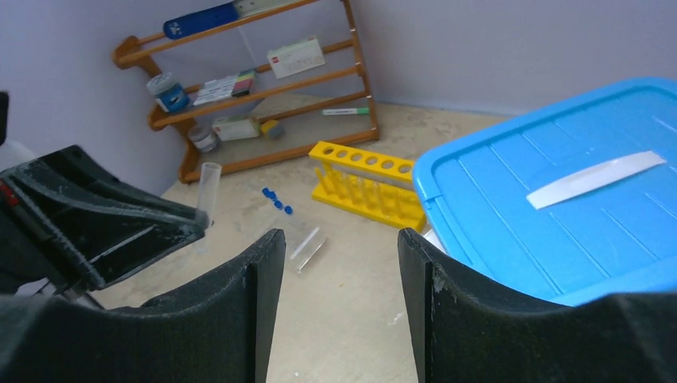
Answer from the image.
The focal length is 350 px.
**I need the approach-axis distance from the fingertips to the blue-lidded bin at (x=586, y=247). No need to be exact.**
7 cm

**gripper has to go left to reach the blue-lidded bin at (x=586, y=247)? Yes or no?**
no

